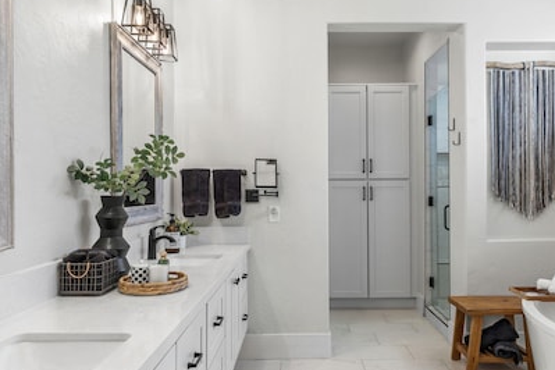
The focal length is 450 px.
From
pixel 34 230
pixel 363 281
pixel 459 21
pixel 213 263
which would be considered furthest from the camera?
pixel 363 281

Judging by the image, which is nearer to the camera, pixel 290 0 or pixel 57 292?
pixel 57 292

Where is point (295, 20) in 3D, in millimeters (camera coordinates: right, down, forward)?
(139, -1219, 3345)

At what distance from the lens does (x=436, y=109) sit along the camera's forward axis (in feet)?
13.1

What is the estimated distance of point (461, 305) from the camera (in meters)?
3.03

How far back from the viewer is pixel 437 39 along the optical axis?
12.8 ft

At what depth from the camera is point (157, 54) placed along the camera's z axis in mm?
2760

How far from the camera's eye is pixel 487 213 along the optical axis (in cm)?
349

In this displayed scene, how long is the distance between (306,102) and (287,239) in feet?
3.38

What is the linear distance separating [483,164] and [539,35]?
41.0 inches

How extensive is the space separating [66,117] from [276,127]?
1745 millimetres

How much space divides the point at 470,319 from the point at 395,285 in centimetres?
127

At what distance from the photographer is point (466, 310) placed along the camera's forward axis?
9.62 ft

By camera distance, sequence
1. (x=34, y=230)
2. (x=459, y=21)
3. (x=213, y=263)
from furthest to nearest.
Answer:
(x=459, y=21) → (x=213, y=263) → (x=34, y=230)

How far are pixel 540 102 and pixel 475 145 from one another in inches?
26.4

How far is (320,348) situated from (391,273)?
4.93ft

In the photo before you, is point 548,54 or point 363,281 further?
point 363,281

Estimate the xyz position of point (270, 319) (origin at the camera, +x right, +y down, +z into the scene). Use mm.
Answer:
(-47, 1001, 3367)

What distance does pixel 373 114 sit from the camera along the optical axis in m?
4.53

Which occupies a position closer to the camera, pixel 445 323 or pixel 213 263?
pixel 213 263

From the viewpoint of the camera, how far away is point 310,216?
335 centimetres

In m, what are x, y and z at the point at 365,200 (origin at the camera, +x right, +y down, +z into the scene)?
(0.89, 0.16, 4.53)

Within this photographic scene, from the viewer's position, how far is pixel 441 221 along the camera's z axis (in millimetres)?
3924
